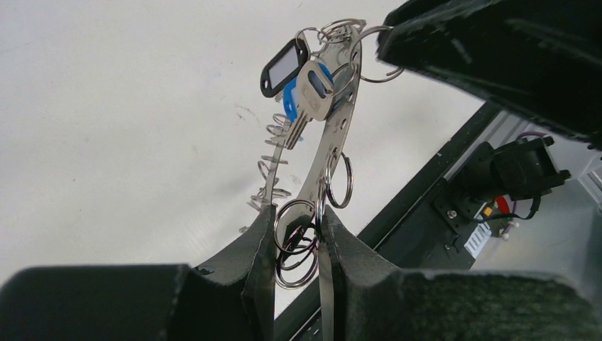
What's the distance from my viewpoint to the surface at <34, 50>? 36.7 cm.
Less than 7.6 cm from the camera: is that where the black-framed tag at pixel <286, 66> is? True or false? False.
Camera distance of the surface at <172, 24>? 43.7 cm.
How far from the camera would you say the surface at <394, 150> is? 49.6 cm.
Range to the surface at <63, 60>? 37.4 cm.
